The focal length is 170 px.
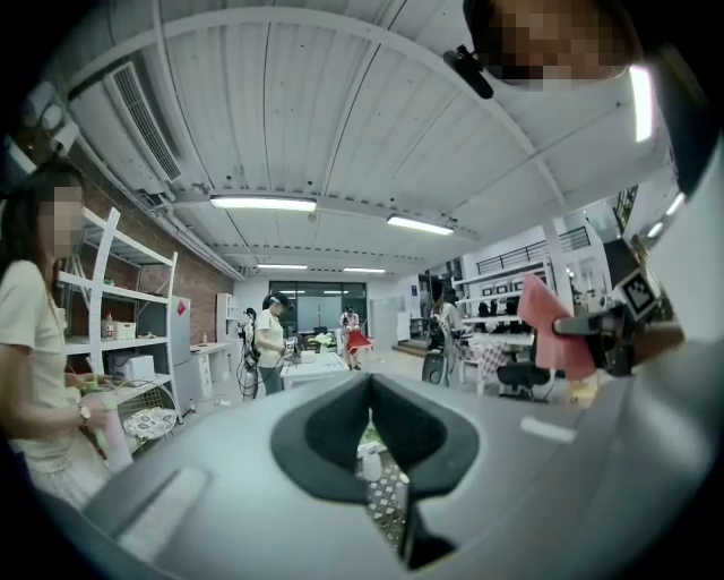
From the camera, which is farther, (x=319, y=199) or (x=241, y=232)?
(x=241, y=232)

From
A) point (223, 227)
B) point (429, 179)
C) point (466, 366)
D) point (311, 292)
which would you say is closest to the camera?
point (429, 179)

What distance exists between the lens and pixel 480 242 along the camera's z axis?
349.1 cm

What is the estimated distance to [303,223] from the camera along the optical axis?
2802 millimetres

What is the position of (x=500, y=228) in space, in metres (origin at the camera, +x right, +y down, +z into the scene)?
(2.923, -1.341, 3.041)

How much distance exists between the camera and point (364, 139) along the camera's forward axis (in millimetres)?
1352

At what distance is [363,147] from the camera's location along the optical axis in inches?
56.86

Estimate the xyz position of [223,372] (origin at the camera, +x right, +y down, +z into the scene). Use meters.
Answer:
(-2.907, 1.679, 2.665)

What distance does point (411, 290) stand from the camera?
18.412ft

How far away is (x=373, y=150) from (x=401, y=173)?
0.488m

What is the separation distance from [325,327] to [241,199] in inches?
161.64

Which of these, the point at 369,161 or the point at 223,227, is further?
the point at 223,227

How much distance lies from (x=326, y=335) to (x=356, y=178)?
1.858 metres

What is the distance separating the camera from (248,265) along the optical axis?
14.613 feet

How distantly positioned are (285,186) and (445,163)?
196.9cm

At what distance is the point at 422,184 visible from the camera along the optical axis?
1984 mm

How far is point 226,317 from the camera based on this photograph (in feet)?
11.786

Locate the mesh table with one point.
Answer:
(387, 499)
